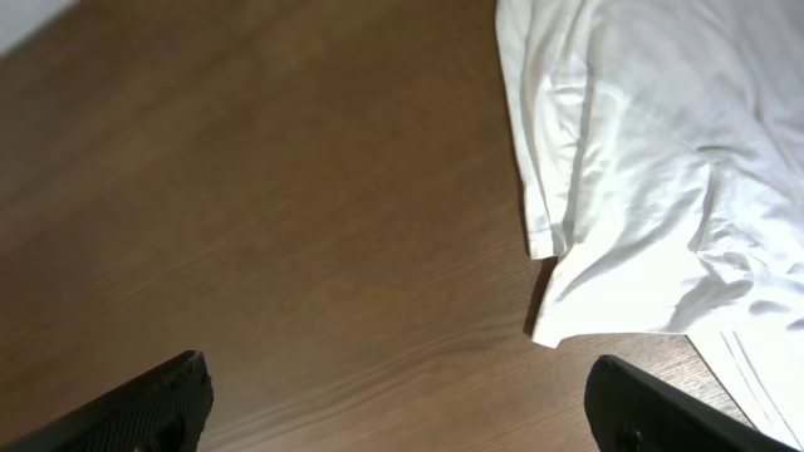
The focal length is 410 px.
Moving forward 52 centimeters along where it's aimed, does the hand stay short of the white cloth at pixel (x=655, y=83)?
No
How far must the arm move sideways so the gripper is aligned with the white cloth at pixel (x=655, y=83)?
The lateral shift required before the jaws line up with the white cloth at pixel (x=655, y=83) is 18.3 centimeters to the right.
